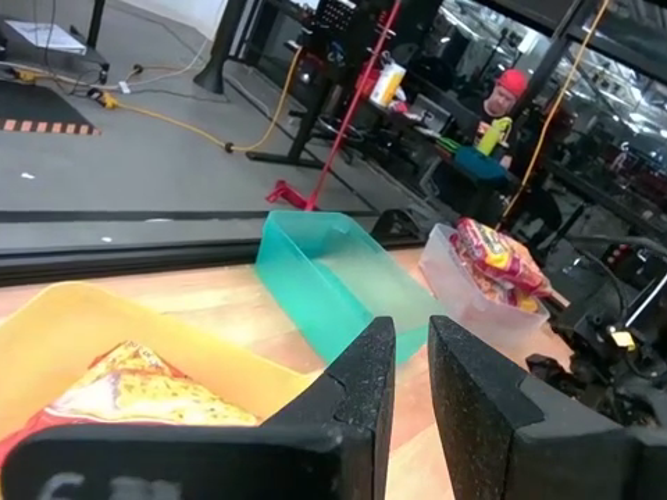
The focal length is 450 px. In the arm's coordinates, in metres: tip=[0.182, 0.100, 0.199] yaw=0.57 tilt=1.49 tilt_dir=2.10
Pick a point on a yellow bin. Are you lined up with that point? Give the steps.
Yellow bin: at (18, 368)
Going straight down, the gripper lands: below the image
Error right in the image ≈ -0.121 m
Error up in the image ≈ 0.087 m
Image right, in the arm's axes = (cos(yaw), sin(yaw)) = (cos(0.57), sin(0.57)) = (0.842, 0.540)
Image up, in the arm's axes = (-sin(yaw), cos(yaw)) = (-0.540, 0.842)
Move = error right × image right + error up × image up = -0.121 × (0.842, 0.540) + 0.087 × (-0.540, 0.842) = (-0.149, 0.008) m
Target = tip + move = (0.182, 0.100) + (-0.149, 0.008) = (0.033, 0.108) m
Distance to move = √((-0.149)² + 0.008²) = 0.149 m
Lined up (within 0.02 m)? 0.149 ≥ 0.02, so no
